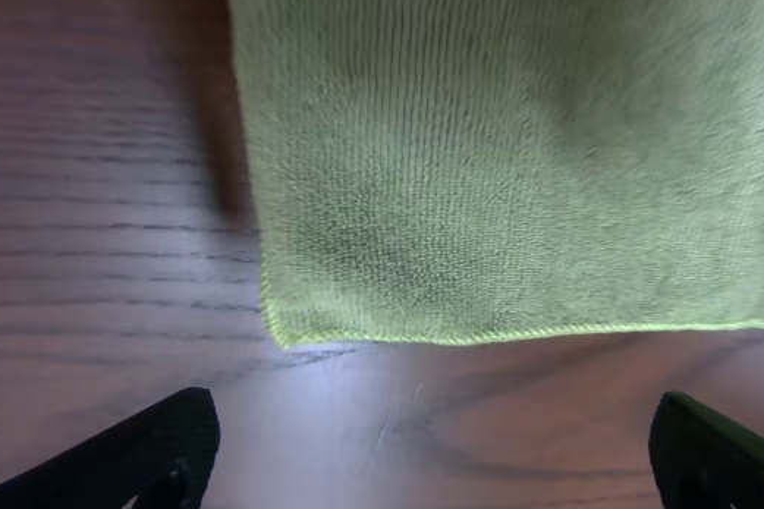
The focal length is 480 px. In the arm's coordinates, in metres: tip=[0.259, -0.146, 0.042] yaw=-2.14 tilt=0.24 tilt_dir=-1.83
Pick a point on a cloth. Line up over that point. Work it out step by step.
Cloth: at (563, 157)
Where the gripper would land: (385, 292)
Gap right in the image ≈ 0.053 m
Gap up in the image ≈ 0.039 m
Image right, in the arm's axes = (cos(yaw), sin(yaw)) = (cos(-2.14), sin(-2.14)) = (-0.539, -0.842)
Image up, in the arm's axes = (-sin(yaw), cos(yaw)) = (0.842, -0.539)
Move = gap right · image right + gap up · image up = 0.053 · (-0.539, -0.842) + 0.039 · (0.842, -0.539) = (0.004, -0.066) m
Target = tip + move = (0.259, -0.146) + (0.004, -0.066) = (0.263, -0.212) m
Length of the move = √(0.004² + (-0.066)²) = 0.066 m
Already lined up (within 0.02 m)? 0.066 ≥ 0.02, so no
